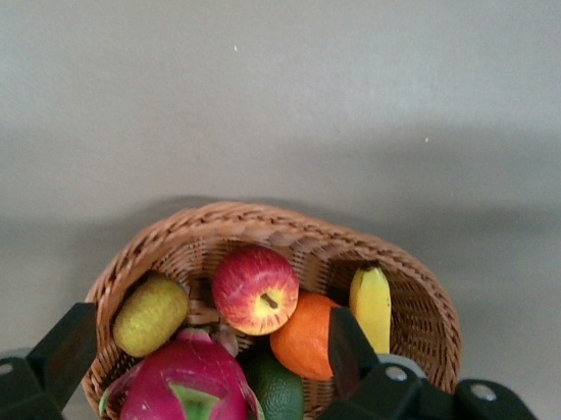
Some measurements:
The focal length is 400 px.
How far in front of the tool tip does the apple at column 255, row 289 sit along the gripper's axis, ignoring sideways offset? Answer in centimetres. 14.2 cm
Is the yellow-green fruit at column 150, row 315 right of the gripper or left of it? Left
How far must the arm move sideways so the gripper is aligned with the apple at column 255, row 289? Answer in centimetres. 2.4 cm to the right
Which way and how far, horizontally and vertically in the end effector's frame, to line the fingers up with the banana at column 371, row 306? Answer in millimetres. 127 mm to the right, 64 mm down
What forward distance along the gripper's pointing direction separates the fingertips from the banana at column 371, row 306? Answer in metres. 0.175 m
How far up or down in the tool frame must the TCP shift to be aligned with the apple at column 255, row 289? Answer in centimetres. 3.6 cm down
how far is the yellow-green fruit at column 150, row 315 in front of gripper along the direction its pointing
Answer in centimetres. 13.7 cm
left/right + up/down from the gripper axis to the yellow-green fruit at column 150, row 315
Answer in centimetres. 5.8 cm to the left, 5.5 cm down
